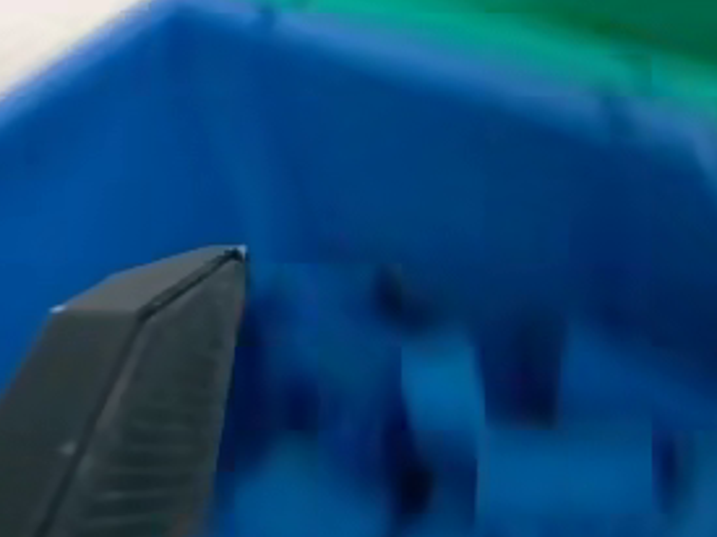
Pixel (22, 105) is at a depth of 22 cm.
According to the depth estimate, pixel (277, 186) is 25 cm from the camera.
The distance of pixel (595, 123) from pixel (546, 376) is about 6 cm.
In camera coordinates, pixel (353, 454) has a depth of 21 cm.
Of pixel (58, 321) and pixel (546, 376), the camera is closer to pixel (58, 321).
